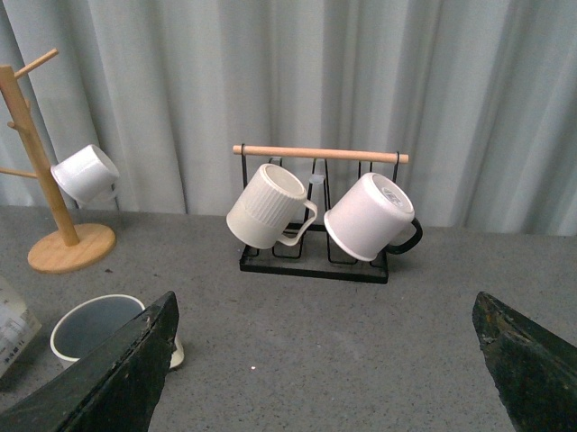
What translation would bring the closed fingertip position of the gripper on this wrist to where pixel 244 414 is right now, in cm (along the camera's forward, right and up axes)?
(26.0, -5.3, -17.5)

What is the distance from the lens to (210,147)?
25.09 inches

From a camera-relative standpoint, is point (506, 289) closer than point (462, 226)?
Yes

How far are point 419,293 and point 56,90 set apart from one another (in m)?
0.659

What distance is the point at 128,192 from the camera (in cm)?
69.8

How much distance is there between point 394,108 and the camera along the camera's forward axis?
57.8cm

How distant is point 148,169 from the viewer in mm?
662

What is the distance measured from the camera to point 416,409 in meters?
0.364

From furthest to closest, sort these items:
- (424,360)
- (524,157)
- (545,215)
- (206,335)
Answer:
(545,215)
(524,157)
(206,335)
(424,360)

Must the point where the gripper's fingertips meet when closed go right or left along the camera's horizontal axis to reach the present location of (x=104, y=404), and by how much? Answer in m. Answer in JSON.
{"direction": "left", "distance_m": 0.042}

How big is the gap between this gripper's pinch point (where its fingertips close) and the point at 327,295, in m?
0.421

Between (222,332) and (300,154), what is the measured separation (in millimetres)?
268

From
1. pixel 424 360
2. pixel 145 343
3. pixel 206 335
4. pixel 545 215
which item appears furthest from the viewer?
pixel 545 215

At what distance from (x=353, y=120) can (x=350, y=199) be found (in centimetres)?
22.1

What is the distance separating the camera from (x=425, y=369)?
405mm

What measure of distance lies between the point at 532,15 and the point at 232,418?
0.665 meters

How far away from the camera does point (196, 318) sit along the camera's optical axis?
473 millimetres

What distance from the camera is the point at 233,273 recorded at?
552 mm

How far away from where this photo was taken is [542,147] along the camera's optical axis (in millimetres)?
575

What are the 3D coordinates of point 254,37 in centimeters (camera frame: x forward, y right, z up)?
(54.1, -5.2, 27.8)

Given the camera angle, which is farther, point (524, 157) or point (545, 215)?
point (545, 215)

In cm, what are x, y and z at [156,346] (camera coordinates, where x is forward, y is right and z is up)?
(8.4, -3.1, -3.0)

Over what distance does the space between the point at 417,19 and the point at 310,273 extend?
405mm

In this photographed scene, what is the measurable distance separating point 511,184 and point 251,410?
22.21 inches

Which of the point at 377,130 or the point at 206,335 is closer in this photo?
the point at 206,335

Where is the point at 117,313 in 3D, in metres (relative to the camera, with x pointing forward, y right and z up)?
(0.380, -0.183, -0.100)

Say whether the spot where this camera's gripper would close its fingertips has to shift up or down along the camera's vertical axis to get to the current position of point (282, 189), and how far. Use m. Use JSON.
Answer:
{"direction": "up", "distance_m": 0.062}
